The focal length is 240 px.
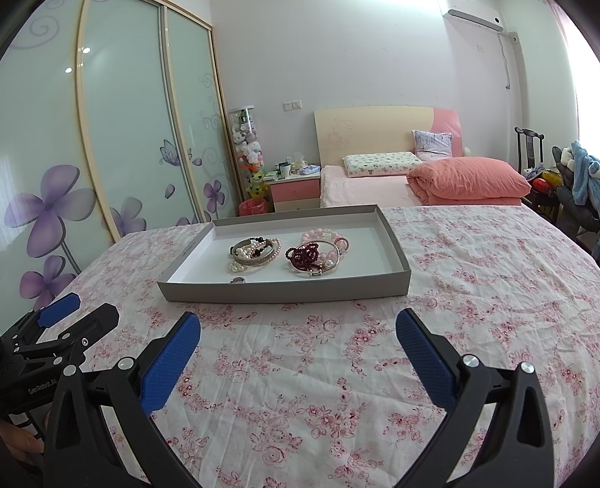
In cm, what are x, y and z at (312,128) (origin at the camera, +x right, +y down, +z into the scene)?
(11.6, -109.3, 203.9)

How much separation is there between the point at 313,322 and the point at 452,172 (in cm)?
115.8

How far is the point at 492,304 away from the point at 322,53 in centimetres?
234.7

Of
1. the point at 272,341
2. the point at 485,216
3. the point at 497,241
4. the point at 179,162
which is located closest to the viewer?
the point at 272,341

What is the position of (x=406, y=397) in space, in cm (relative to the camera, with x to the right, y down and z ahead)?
(8.4, 12.1, 14.3)

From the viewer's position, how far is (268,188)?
2.11m

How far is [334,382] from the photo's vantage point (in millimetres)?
171

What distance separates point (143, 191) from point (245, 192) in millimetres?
1298

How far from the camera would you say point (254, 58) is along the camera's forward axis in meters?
1.72

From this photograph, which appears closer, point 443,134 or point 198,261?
point 198,261

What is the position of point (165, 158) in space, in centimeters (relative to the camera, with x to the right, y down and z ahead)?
(-85.9, -54.7, 126.5)

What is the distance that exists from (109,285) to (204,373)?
0.33 meters

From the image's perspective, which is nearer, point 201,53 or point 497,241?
point 497,241

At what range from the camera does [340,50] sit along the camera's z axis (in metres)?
1.62

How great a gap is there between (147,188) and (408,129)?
2166mm

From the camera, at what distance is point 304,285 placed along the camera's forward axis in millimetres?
247

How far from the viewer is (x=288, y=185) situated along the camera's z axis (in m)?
1.98

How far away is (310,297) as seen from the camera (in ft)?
0.84

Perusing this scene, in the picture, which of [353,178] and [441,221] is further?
[353,178]

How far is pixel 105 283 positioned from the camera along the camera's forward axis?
1.166 feet

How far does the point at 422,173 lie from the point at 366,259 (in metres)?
1.11

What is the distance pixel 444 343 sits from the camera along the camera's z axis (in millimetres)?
70

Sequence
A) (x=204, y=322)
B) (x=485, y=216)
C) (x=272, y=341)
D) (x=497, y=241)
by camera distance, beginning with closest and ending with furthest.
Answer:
(x=272, y=341) < (x=204, y=322) < (x=497, y=241) < (x=485, y=216)
